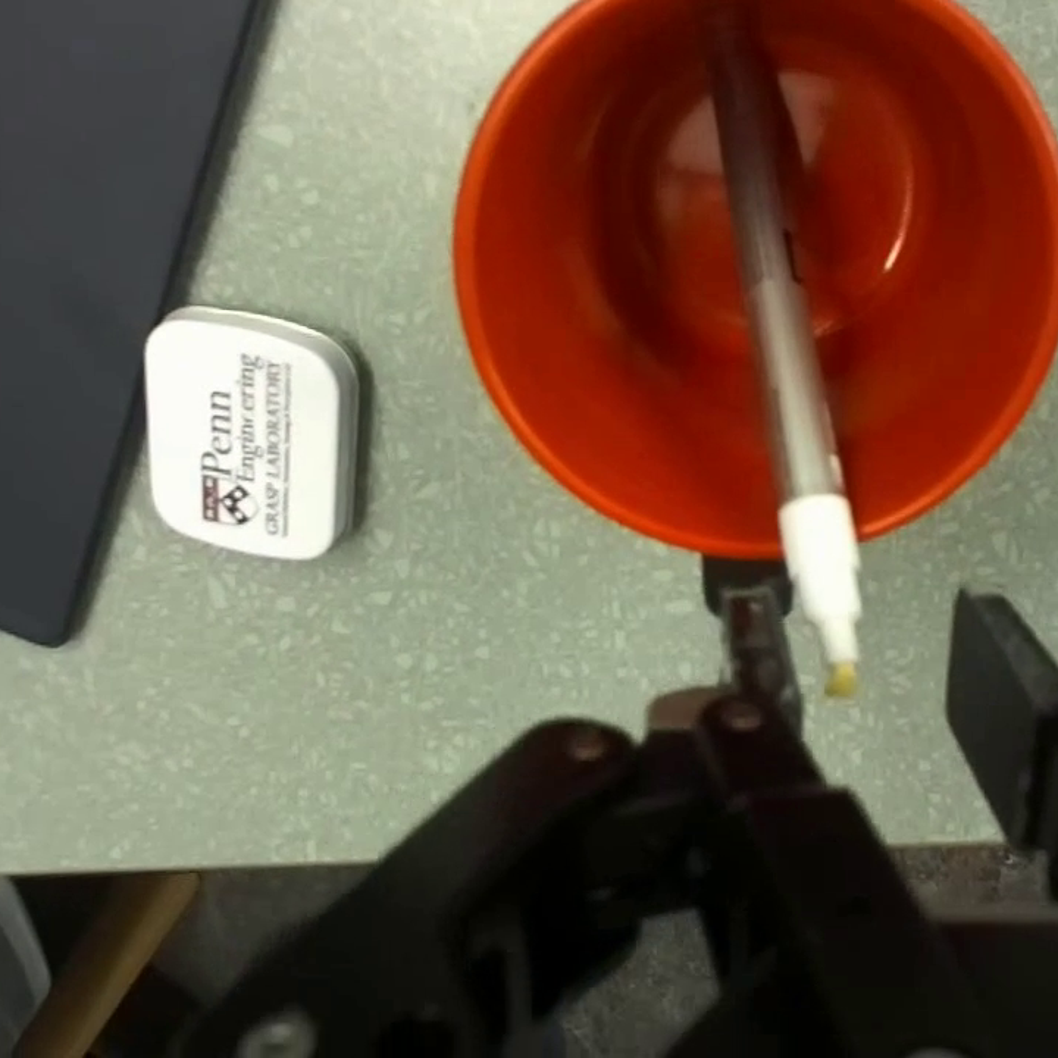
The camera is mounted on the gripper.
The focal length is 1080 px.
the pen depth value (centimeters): 17.3
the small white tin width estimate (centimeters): 5.2
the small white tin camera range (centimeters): 25.9
